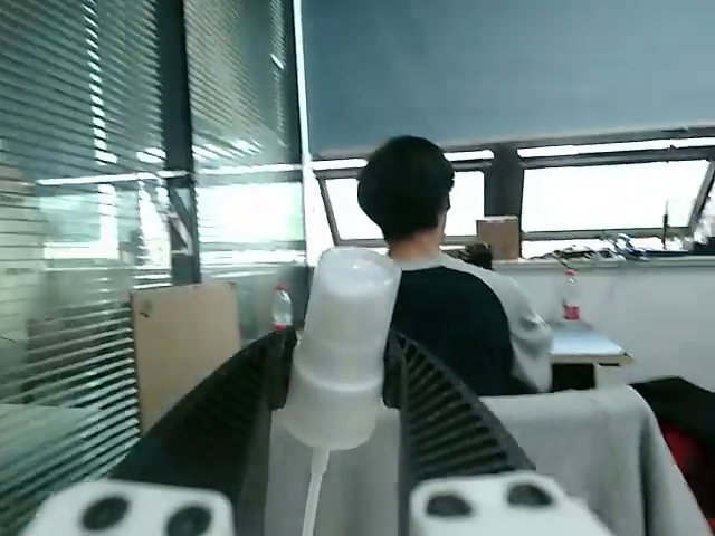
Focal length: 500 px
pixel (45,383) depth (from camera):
71.8 cm
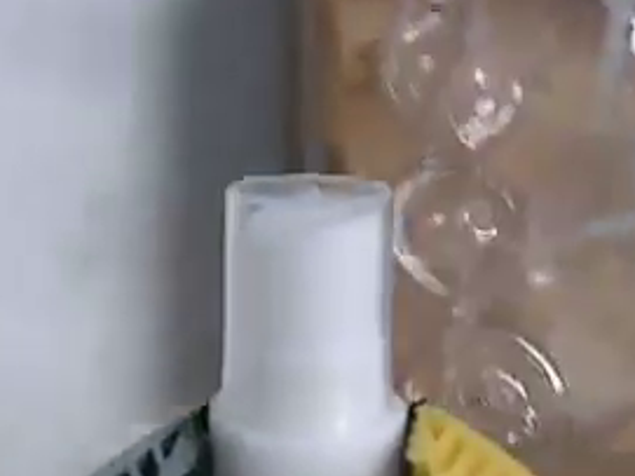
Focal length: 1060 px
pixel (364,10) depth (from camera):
28.2 cm
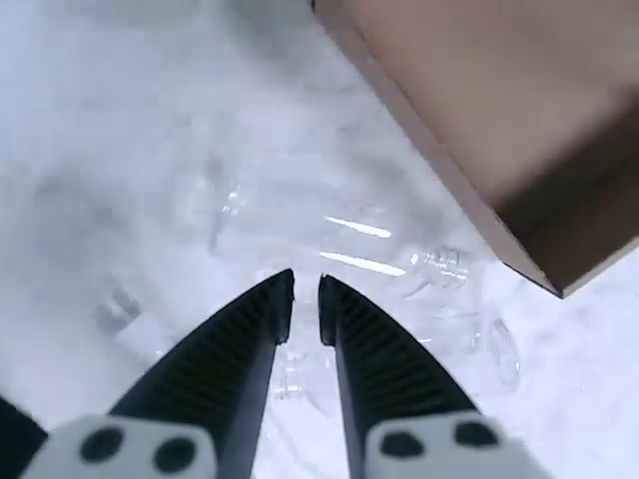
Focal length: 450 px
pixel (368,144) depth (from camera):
21.0 cm
